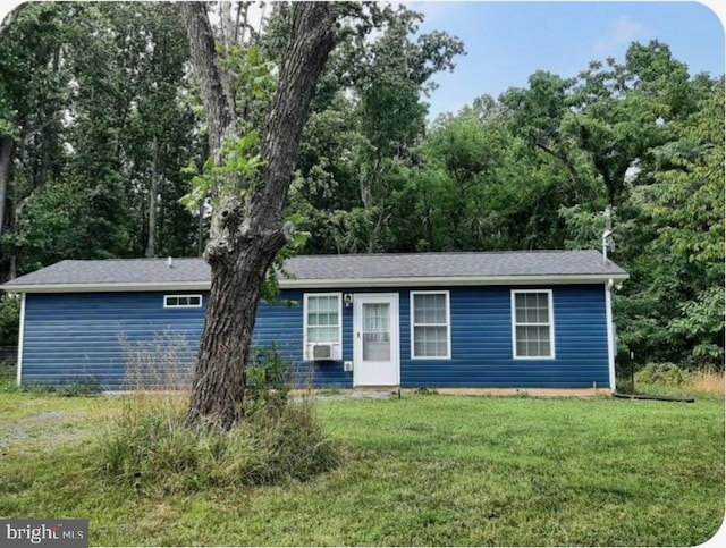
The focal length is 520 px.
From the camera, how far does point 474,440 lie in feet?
15.9

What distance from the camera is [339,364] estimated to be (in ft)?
30.5

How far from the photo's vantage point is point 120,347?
9602mm

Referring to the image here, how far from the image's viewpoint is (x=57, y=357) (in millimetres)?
9656

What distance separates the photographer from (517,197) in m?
17.8

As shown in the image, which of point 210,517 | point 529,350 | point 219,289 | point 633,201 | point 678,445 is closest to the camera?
point 210,517

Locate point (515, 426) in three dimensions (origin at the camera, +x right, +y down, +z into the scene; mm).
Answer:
(1649, 1643, 5617)

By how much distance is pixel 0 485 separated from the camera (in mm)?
3531

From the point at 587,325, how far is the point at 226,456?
23.3 feet

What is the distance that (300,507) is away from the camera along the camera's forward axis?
10.2 ft

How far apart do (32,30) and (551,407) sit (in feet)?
53.4

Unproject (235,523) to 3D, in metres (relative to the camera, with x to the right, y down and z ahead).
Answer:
(-0.71, 1.38, 2.88)

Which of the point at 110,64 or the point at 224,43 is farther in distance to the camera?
the point at 110,64

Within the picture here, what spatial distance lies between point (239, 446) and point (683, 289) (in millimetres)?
13074

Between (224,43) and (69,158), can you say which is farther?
(69,158)

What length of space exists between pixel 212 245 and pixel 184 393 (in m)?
1.13

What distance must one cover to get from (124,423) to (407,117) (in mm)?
17147

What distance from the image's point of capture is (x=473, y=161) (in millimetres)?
18953

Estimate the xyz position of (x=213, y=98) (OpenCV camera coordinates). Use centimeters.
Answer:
(-123, -145, 428)

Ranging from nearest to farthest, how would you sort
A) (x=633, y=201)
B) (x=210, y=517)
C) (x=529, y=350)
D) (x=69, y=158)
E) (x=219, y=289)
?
1. (x=210, y=517)
2. (x=219, y=289)
3. (x=529, y=350)
4. (x=633, y=201)
5. (x=69, y=158)

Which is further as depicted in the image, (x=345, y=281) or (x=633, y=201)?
(x=633, y=201)

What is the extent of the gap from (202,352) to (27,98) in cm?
1515

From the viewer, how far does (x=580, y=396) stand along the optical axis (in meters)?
8.53
